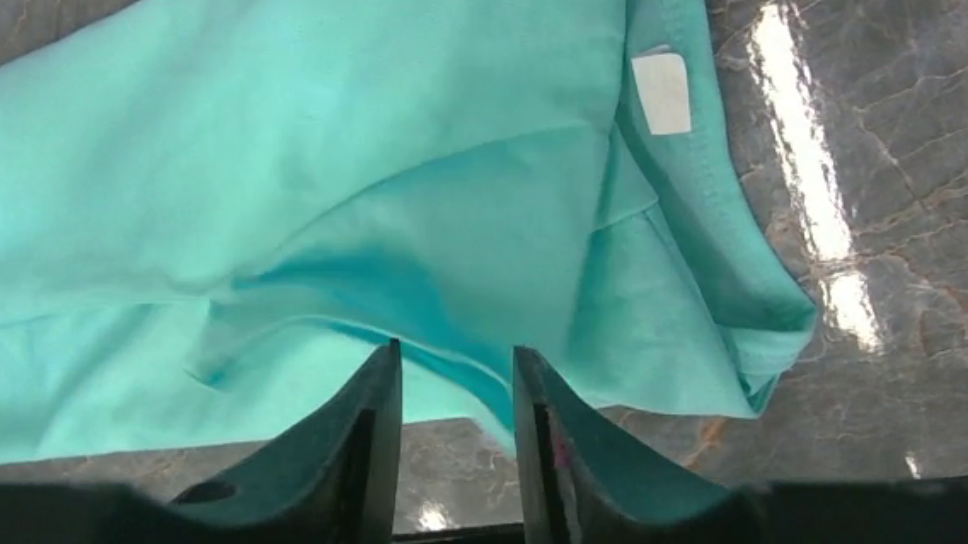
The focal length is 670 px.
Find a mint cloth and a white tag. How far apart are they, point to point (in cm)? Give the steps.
Mint cloth: at (357, 137), depth ≈ 24.3 cm
White tag: at (660, 69), depth ≈ 20.9 cm
Difference in the image plane ≈ 10.2 cm
Depth difference = 24.3 − 20.9 = 3.4 cm
Total distance = √(difference in the image plane² + depth difference²) = √(10.2² + 3.4²) = 10.8 cm
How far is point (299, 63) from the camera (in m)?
0.240
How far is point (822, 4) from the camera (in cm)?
19.9
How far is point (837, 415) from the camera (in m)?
0.246
